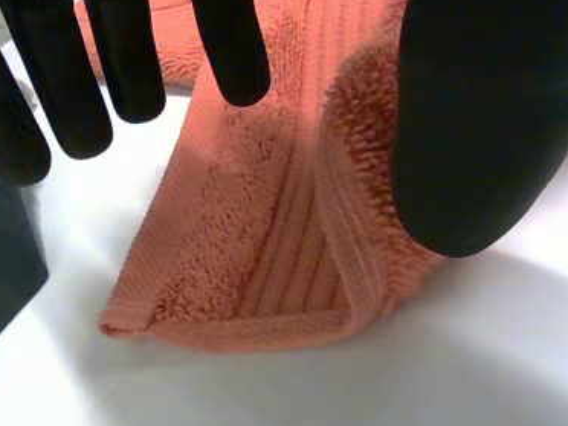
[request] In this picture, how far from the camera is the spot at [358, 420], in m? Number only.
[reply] 0.16
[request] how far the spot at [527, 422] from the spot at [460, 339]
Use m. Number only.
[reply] 0.03
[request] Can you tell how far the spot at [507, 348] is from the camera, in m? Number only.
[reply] 0.17
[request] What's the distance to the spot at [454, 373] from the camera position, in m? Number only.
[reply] 0.17
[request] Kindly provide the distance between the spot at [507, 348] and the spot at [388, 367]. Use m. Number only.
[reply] 0.03
